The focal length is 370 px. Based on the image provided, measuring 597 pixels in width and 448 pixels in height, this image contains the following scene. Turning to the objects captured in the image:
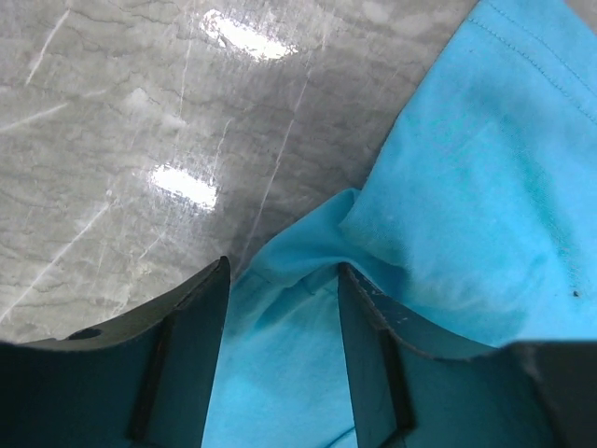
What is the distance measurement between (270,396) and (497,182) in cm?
14.3

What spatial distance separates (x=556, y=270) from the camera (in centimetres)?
15.7

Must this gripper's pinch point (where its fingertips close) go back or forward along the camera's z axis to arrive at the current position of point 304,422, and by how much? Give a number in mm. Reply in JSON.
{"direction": "forward", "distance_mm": 38}

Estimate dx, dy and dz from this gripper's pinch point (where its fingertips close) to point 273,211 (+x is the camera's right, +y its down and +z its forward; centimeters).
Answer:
(-0.4, -2.4, 0.1)

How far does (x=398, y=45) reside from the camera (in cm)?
12.9

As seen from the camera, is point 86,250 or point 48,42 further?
point 86,250

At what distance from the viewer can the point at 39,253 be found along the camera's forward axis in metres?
0.156

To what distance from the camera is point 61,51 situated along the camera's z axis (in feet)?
0.423

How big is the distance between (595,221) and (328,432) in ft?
0.518

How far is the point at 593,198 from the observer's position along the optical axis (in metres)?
0.143

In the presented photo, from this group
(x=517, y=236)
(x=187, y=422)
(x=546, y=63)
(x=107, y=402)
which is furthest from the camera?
(x=517, y=236)

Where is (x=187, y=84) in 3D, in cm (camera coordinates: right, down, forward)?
(-4.0, -5.2, 13.3)

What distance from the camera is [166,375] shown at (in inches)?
3.19

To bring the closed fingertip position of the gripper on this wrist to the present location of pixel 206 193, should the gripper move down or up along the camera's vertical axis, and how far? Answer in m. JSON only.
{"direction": "up", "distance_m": 0.031}

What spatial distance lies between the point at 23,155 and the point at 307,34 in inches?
4.67

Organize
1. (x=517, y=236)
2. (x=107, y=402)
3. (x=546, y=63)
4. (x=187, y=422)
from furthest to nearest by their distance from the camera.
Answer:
(x=517, y=236) > (x=546, y=63) > (x=187, y=422) > (x=107, y=402)

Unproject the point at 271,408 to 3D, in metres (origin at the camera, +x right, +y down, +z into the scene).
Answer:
(-0.013, 0.092, 0.184)

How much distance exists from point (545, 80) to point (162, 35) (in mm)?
137

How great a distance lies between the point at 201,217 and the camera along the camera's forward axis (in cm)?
15.1

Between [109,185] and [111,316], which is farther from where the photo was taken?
[111,316]

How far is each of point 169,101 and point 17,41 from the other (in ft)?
0.181

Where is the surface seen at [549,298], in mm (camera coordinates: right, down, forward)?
(113, 32, 161)

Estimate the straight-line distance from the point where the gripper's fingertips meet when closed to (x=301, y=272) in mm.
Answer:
8

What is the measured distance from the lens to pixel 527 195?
0.144 m

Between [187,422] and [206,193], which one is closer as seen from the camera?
[187,422]

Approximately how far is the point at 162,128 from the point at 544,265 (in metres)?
0.168

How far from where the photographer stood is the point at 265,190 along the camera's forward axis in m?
0.147
